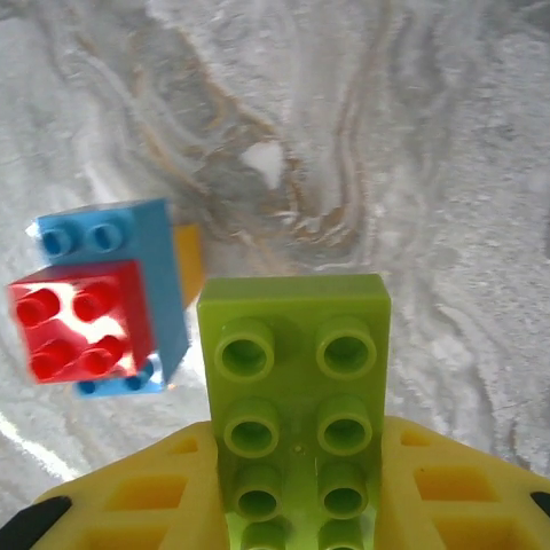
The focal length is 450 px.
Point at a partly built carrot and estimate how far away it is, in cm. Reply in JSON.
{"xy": [109, 304], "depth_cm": 12.8}
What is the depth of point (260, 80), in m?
0.198
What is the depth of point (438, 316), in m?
0.224
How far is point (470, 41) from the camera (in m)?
0.192
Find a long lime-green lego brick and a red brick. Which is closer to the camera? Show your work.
Long lime-green lego brick: pixel (295, 378), depth: about 8.1 cm
Red brick: pixel (80, 332), depth: about 13.0 cm
Depths: 8.1 < 13.0
Answer: long lime-green lego brick
